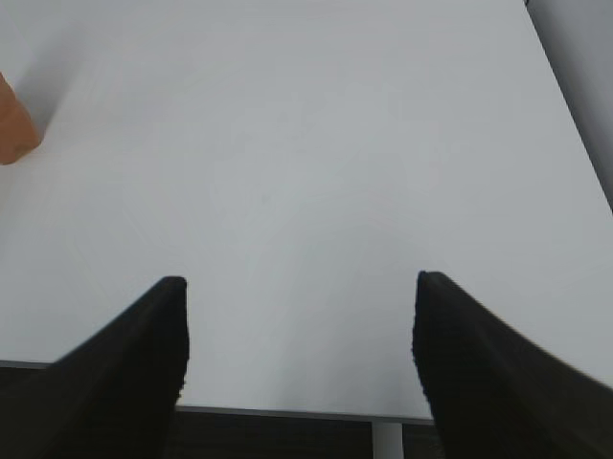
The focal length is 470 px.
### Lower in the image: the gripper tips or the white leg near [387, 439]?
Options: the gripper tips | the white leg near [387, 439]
the white leg near [387, 439]

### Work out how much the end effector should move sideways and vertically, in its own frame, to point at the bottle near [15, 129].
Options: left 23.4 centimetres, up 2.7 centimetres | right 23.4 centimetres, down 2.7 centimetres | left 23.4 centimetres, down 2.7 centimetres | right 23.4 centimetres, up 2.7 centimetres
left 23.4 centimetres, down 2.7 centimetres

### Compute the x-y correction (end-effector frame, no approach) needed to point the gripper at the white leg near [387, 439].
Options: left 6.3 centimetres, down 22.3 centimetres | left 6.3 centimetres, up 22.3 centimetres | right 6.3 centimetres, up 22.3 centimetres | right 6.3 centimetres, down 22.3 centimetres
right 6.3 centimetres, down 22.3 centimetres

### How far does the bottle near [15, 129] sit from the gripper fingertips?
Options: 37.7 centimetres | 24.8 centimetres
37.7 centimetres

